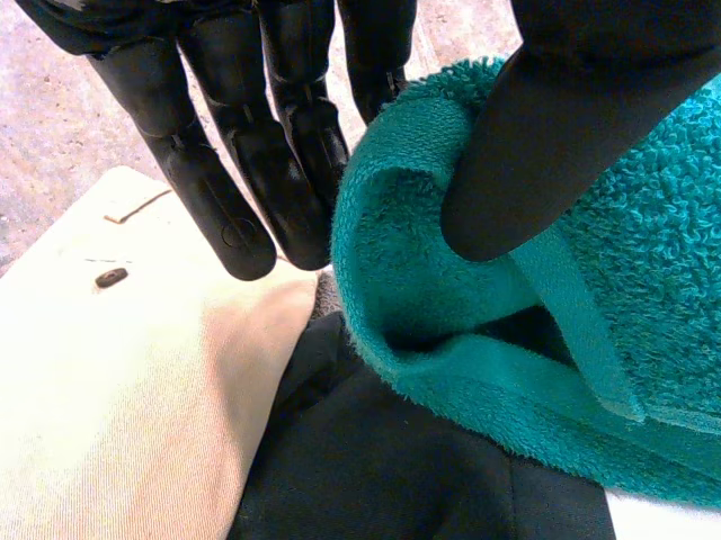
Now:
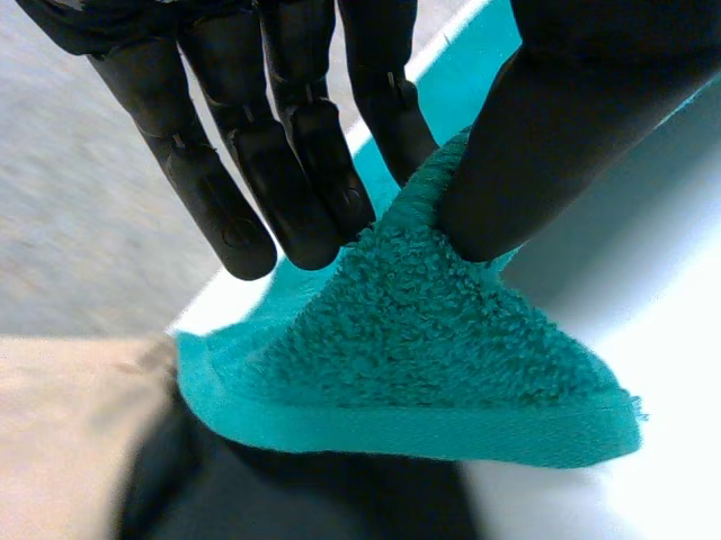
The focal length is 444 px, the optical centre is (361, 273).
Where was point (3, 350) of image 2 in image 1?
[181, 206]
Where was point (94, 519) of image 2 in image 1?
[262, 383]
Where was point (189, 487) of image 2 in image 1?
[335, 390]
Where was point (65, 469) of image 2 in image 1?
[244, 331]
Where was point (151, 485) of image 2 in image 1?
[305, 374]
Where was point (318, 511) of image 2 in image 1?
[459, 463]
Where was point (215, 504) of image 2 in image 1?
[359, 415]
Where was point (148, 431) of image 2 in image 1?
[308, 326]
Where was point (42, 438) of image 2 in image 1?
[224, 295]
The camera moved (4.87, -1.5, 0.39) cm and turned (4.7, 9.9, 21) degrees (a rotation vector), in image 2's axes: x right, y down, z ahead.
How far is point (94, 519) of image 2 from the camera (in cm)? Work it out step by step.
Match in image 1: (262, 383)
Lens distortion: small
With the camera's turn undone = (262, 383) rotated by (-4.7, -9.9, -21) degrees = (233, 473)
Shift in x = 233 - 94 = 139 px
Pixels from centre = 233 - 361 = -128 px
Depth = (focal length · move right - pixels from centre · move ahead) / shift = (444 · 4.87 - (-128) · 0.39) / 139 = (2162.28 - (-49.92)) / 139 = 2212.2 / 139 = 15.9 cm
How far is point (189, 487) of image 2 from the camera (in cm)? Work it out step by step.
Match in image 1: (335, 390)
Lens distortion: small
With the camera's turn undone = (335, 390) rotated by (-4.7, -9.9, -21) degrees = (309, 447)
Shift in x = 309 - 189 = 120 px
Pixels from centre = 309 - 361 = -52 px
Depth = (focal length · move right - pixels from centre · move ahead) / shift = (444 · 4.87 - (-52) · 0.39) / 120 = (2162.28 - (-20.28)) / 120 = 2182.56 / 120 = 18.2 cm
